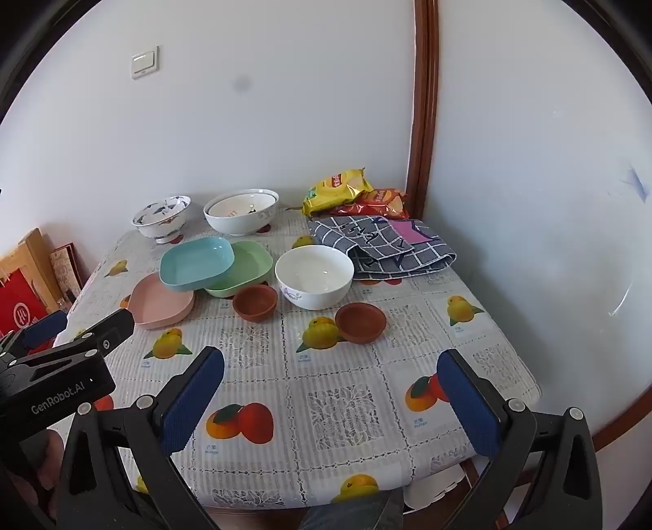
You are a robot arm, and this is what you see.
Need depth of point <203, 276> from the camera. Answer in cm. 41 cm.
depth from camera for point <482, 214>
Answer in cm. 52 cm.
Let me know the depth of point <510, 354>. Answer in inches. 13 in.
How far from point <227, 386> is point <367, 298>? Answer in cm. 26 cm.
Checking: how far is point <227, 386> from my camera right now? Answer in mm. 285 mm.
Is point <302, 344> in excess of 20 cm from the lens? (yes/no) Yes.
